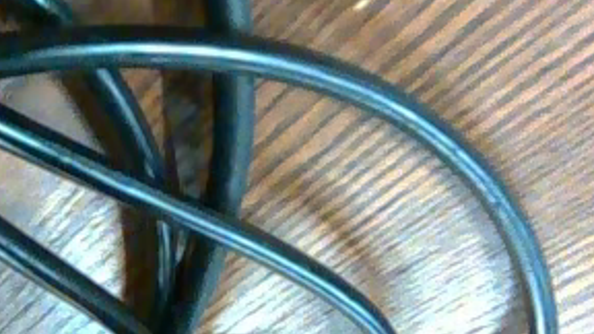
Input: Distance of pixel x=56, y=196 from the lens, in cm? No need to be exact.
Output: Approximately 8 centimeters
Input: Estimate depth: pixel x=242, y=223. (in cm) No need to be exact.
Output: Approximately 7 centimeters
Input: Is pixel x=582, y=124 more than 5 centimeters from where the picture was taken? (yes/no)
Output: Yes
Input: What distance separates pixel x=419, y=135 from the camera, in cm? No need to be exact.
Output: Approximately 7 centimeters
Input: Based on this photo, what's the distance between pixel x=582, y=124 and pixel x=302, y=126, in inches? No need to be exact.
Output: Approximately 1 inch
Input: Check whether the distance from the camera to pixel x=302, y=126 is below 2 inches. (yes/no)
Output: No
